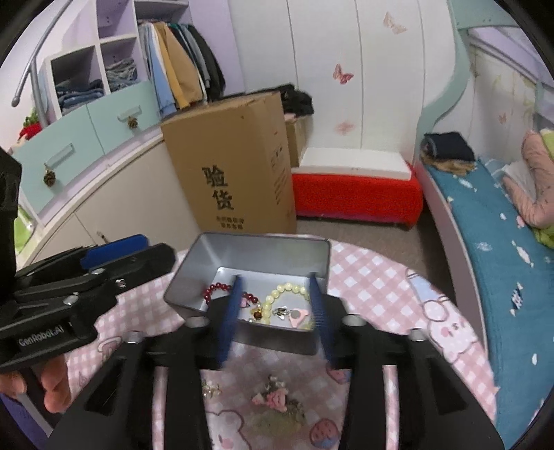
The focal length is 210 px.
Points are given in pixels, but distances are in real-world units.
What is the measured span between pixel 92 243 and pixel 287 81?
4.340 ft

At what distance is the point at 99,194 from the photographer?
55.6 centimetres

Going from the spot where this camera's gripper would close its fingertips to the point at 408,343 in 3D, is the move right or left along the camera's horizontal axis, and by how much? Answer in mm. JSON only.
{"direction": "right", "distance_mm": 48}

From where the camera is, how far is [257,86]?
115.4cm

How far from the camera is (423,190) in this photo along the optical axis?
3.371ft

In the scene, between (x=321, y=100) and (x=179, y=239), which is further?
(x=321, y=100)

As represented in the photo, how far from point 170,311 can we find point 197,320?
203 mm

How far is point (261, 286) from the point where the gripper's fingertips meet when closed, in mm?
123

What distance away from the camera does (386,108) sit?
1.024 metres

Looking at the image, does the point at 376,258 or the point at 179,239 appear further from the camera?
the point at 179,239

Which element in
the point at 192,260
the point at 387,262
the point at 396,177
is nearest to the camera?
the point at 192,260

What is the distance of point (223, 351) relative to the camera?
0.067 meters

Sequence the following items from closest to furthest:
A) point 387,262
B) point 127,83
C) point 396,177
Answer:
1. point 387,262
2. point 127,83
3. point 396,177

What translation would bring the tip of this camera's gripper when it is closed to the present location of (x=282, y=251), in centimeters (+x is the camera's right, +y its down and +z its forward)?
(0.8, -1.5, 9.4)

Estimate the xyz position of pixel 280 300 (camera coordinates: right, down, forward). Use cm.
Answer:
(0.8, 7.7, 22.6)

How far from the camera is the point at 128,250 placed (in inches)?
5.48

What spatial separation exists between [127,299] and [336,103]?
4.527 ft

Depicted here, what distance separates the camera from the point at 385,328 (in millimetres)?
183

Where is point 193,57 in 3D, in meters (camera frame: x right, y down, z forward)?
(-0.434, -0.940, 0.816)

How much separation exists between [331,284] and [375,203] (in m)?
1.040

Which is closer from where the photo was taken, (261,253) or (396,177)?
(261,253)

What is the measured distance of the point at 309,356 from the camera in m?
0.180

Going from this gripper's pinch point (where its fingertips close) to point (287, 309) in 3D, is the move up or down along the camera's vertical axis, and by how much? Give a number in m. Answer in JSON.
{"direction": "down", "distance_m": 0.047}

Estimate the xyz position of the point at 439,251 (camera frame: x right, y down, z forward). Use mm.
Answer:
(1010, 125, 1012)

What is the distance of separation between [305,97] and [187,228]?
938 mm

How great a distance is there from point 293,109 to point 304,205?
566 millimetres

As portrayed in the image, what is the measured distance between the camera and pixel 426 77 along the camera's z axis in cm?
77.2
